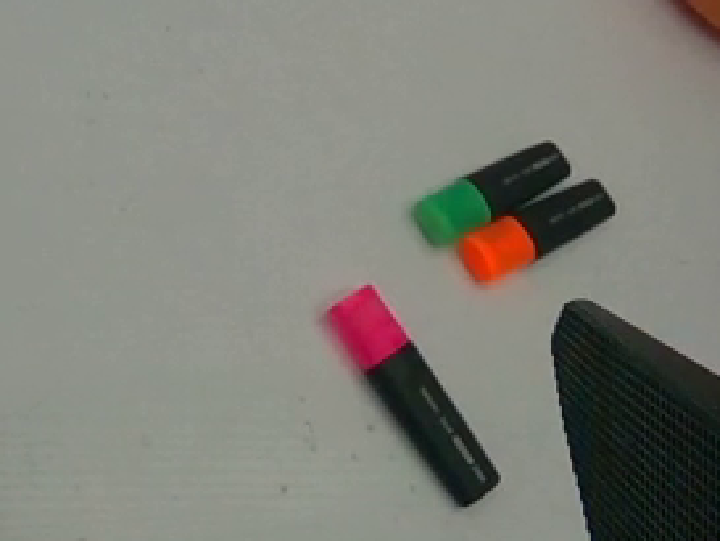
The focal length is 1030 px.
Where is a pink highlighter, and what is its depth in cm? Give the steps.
Position in the image: (365, 325)
Opposite edges: (346, 299), (481, 494)
Size in the image = sqrt((481 - 346)^2 + (494 - 299)^2) = 237 px
Real size: about 10.2 cm
Depth = focal length * real size / size in the image = 1030 * 10.2 / 237 = 44.3 cm
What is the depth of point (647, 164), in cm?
59.7
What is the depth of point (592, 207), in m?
0.544
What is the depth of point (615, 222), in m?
0.565
